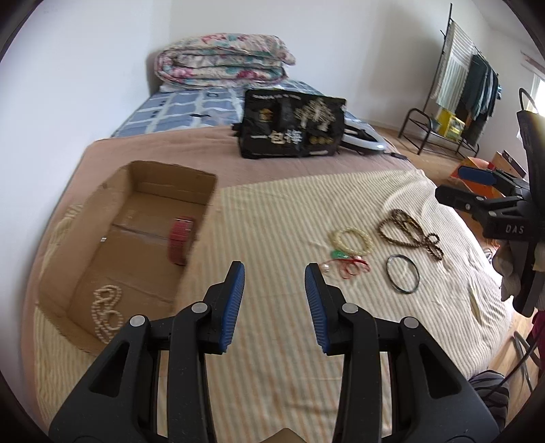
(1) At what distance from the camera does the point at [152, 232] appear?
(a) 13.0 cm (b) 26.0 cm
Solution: (b)
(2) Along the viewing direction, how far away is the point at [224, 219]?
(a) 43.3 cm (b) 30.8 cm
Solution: (b)
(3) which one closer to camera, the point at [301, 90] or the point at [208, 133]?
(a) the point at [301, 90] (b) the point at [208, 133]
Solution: (b)
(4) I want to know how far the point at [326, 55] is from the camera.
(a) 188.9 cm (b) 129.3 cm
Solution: (b)
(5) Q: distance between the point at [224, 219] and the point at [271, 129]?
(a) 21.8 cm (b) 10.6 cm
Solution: (a)
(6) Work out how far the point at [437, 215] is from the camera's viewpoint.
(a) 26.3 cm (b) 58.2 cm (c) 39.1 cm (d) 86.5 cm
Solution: (c)
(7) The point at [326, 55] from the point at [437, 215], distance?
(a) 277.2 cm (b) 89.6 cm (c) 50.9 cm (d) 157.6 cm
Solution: (d)
